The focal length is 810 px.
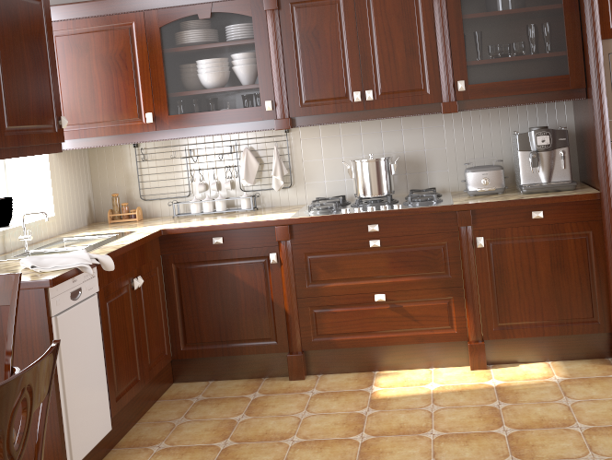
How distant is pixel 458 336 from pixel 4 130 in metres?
2.32

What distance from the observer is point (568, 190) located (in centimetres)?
400

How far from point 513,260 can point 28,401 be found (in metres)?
2.98

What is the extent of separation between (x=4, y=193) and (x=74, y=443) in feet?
5.62

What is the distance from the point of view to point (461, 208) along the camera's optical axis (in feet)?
12.9

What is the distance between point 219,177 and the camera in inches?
186

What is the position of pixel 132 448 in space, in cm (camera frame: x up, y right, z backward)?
(-90, -72, -353)

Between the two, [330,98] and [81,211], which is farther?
[81,211]

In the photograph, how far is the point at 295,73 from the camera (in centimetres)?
411

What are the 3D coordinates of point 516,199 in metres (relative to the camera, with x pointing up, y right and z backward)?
(0.15, 1.01, -3.88)

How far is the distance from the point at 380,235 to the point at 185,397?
1.24m

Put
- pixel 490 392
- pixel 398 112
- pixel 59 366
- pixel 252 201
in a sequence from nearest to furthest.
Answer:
pixel 59 366, pixel 490 392, pixel 398 112, pixel 252 201

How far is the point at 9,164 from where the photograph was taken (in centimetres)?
435

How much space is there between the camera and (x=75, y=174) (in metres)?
4.62

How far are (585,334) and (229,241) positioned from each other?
1808 millimetres

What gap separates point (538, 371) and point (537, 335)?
7.0 inches

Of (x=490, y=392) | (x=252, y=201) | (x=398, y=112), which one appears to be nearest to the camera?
(x=490, y=392)

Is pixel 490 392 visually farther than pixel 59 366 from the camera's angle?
Yes

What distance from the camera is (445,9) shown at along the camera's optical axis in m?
3.94

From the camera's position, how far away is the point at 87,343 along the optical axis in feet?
10.8

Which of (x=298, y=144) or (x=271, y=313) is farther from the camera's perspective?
(x=298, y=144)

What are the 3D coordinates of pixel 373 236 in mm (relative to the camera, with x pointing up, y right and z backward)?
(-30, 334, -4052)

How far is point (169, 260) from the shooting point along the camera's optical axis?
423 centimetres
